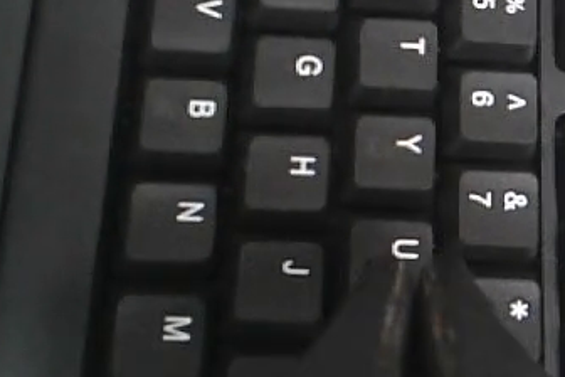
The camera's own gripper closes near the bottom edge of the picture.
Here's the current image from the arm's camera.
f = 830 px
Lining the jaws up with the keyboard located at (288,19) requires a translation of twenty-three millimetres left and thirty-eight millimetres up.
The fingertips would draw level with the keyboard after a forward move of fifty-four millimetres.
